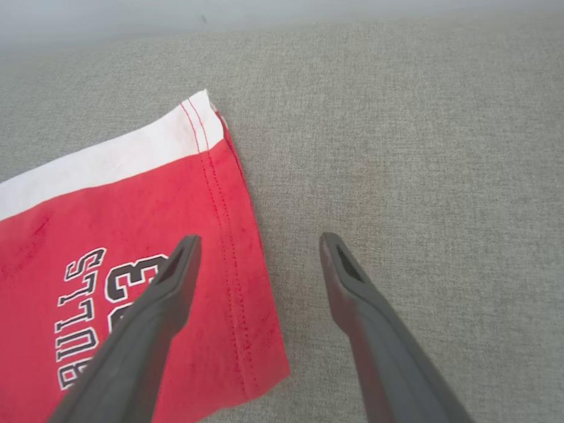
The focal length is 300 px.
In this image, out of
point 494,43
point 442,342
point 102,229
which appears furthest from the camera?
point 494,43

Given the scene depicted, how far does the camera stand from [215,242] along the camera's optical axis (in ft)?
0.499

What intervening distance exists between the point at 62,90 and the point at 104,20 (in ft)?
0.646

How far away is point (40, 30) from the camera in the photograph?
379 millimetres

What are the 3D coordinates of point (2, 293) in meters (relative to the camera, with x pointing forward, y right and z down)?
(0.153, -0.157, 0.045)

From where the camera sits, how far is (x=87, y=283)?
0.479ft

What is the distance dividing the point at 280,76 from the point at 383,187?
3.91 inches

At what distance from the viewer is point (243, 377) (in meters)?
0.126

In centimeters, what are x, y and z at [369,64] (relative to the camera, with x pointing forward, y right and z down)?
(18.9, 5.3, -8.9)

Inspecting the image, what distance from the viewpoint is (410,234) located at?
0.474 feet

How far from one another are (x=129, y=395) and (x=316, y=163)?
0.137m

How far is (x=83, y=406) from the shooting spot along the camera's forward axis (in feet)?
0.163

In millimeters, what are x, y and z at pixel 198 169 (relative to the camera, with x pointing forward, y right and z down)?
(173, -48, -24)

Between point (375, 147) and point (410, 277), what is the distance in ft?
0.232

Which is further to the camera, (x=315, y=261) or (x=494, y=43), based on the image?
(x=494, y=43)

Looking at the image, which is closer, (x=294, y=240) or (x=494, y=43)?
(x=294, y=240)

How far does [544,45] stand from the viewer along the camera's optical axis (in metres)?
0.178

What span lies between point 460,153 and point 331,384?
0.428 feet

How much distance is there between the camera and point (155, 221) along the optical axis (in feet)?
0.525

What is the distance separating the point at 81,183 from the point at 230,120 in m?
0.101

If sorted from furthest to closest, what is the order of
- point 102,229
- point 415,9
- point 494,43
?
point 415,9
point 494,43
point 102,229

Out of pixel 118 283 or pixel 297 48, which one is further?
pixel 297 48

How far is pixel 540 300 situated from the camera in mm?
127
